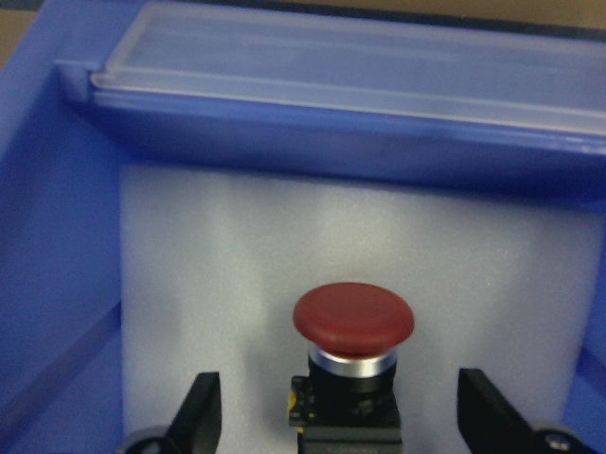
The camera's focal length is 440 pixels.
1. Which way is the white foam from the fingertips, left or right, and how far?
41mm left
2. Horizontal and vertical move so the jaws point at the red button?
4mm right, 30mm up
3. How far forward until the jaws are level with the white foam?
About 7mm
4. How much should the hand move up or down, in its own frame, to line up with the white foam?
49mm up
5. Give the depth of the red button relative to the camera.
About 142mm
